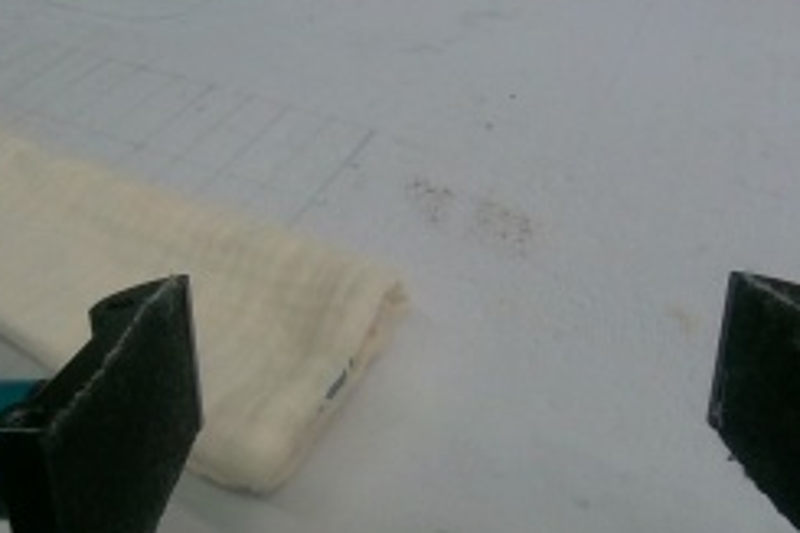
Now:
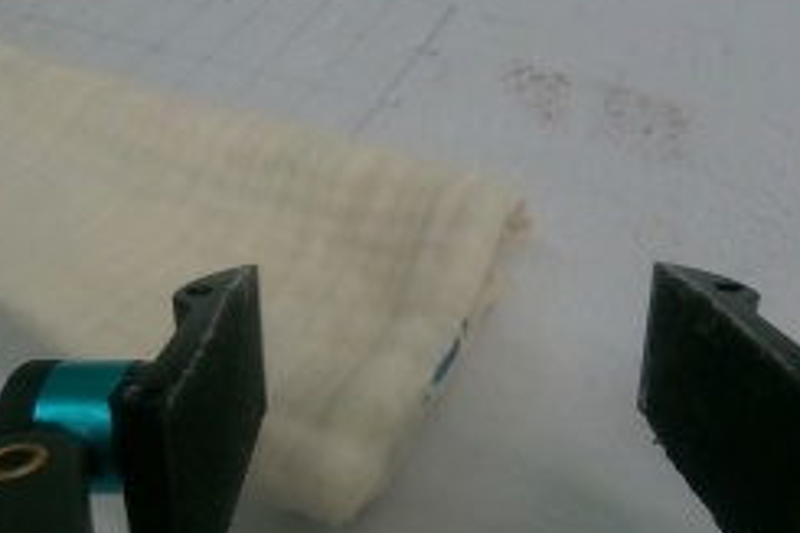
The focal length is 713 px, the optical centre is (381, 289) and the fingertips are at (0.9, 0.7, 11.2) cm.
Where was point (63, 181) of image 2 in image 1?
[66, 248]
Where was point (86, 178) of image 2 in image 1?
[84, 247]
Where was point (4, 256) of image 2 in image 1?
[21, 302]
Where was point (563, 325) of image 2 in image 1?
[427, 370]
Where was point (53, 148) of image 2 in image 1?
[59, 223]
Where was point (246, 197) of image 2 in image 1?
[205, 269]
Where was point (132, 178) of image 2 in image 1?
[120, 250]
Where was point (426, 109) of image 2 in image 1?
[345, 209]
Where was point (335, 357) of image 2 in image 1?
[263, 381]
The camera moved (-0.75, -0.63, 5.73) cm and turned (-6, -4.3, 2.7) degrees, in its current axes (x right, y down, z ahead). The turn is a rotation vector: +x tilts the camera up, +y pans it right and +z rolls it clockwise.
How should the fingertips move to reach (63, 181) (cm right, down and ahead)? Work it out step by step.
Same point in image 1: (66, 248)
Lens distortion: small
Without the rotation = (66, 248) rotated by (6, 4.3, -2.7) degrees = (122, 188)
Disparity in x = 122 - 63 = 59 px
Pixels from centre = 122 - 381 = -259 px
Depth = (focal length · move right - pixels from centre · move ahead) / disparity = (713 · (-0.75) - (-259) · 5.73) / 59 = (-534.75 - (-1484.07)) / 59 = 949.32 / 59 = 16.1 cm
Right of the camera = (x - centre x) · depth / focal length = (63 - 381) · 16.1 / 713 = -7.2 cm
Down from the camera = (y - centre y) · depth / focal length = (181 - 289) · 16.1 / 713 = -2.4 cm
Offset = (right, down, depth) - fingertips = (-7.2, -2.4, 16.1) - (0.9, 0.7, 11.2) = (-8.1, -3.1, 4.9) cm
Between the fingers? no
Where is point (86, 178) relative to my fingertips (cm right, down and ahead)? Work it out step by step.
Same point in image 1: (84, 247)
Lens distortion: small
Without the rotation = (84, 247) rotated by (6, 4.3, -2.7) degrees = (139, 186)
Disparity in x = 139 - 86 = 53 px
Pixels from centre = 139 - 381 = -242 px
Depth = (focal length · move right - pixels from centre · move ahead) / disparity = (713 · (-0.75) - (-242) · 5.73) / 53 = (-534.75 - (-1386.66)) / 53 = 851.91 / 53 = 16.1 cm
Right of the camera = (x - centre x) · depth / focal length = (86 - 381) · 16.1 / 713 = -6.7 cm
Down from the camera = (y - centre y) · depth / focal length = (178 - 289) · 16.1 / 713 = -2.5 cm
Offset = (right, down, depth) - fingertips = (-6.7, -2.5, 16.1) - (0.9, 0.7, 11.2) = (-7.6, -3.2, 4.9) cm
Between the fingers? no
